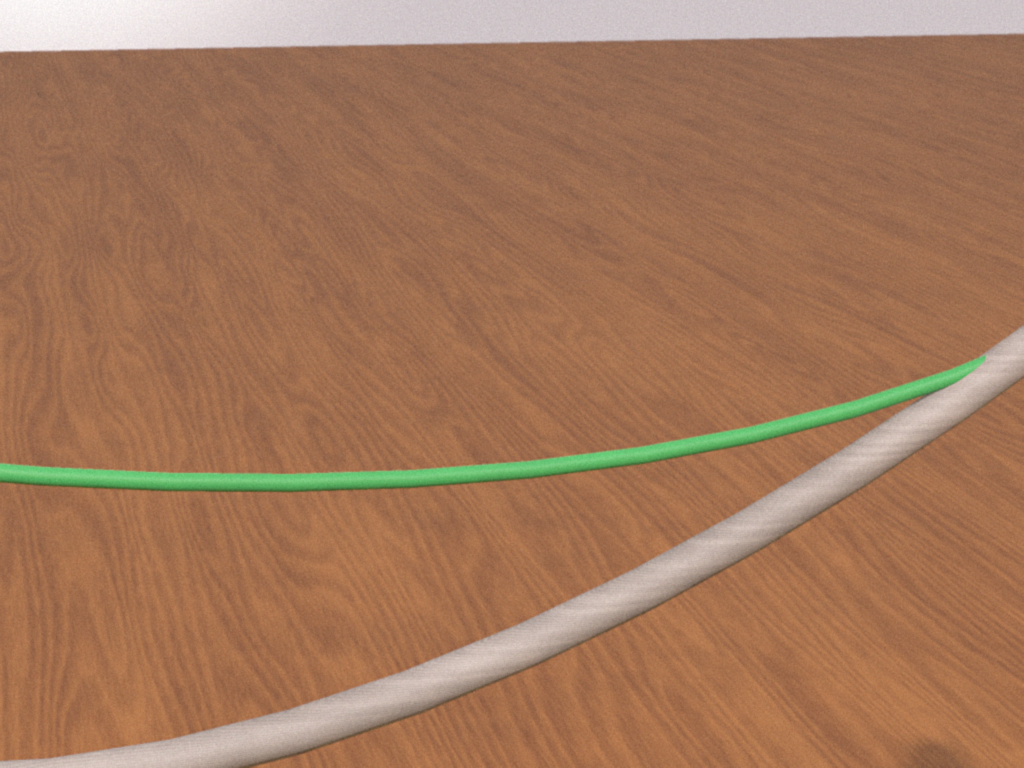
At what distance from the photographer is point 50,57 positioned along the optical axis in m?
4.409

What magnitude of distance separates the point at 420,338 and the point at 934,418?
146.6cm

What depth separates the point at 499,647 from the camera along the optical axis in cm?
61.7

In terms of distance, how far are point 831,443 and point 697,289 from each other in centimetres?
56.3

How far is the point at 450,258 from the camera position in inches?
97.21

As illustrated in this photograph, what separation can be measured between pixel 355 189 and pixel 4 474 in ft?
7.689

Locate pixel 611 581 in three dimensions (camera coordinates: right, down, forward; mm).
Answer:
(20, 40, 629)

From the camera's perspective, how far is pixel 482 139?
333.0 centimetres

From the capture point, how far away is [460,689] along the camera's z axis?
615mm

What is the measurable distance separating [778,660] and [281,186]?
167.8 cm

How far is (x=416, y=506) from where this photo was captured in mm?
1605

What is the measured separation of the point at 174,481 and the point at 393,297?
66.66 inches

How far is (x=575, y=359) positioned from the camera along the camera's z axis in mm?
2023

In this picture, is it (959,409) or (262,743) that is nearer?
(262,743)

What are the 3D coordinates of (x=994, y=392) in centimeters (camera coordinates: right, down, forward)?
(10.2, 0.2, 65.1)

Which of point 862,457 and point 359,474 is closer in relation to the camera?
point 359,474

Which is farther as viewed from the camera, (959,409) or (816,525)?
(816,525)

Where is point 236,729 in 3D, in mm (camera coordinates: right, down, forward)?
(-54, 67, 600)

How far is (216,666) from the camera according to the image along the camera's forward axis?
1.310m

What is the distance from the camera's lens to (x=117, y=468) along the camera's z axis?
1.698 meters

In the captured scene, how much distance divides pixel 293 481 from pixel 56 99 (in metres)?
3.258

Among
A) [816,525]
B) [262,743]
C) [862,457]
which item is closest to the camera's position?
[262,743]

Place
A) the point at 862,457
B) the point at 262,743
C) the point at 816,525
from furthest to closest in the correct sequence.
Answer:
the point at 816,525, the point at 862,457, the point at 262,743
